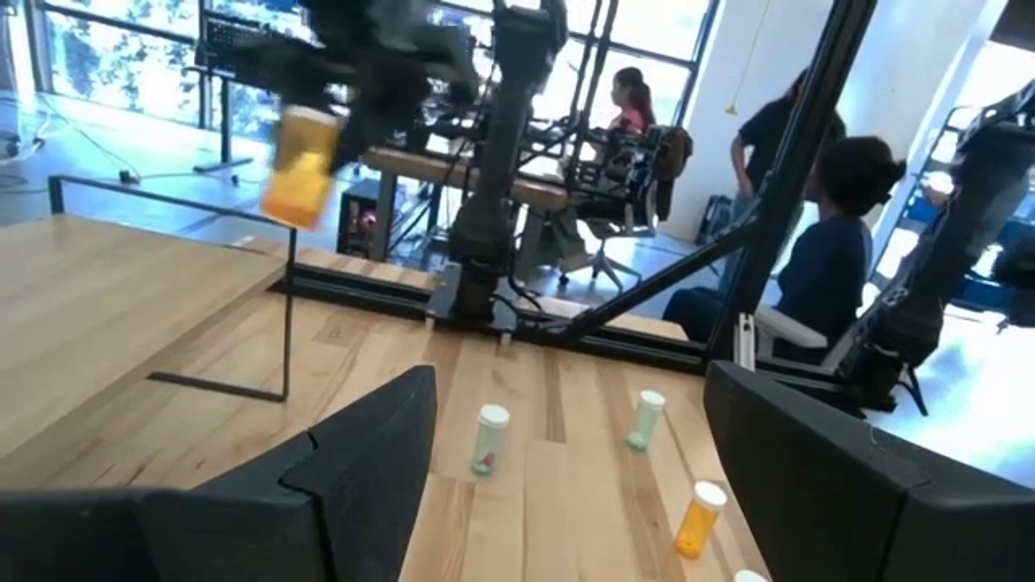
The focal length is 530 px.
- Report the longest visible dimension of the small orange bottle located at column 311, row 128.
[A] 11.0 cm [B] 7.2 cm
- [B] 7.2 cm
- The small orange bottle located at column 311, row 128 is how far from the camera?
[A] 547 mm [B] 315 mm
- [B] 315 mm
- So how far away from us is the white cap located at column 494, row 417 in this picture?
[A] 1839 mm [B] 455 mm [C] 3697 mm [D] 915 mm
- [B] 455 mm
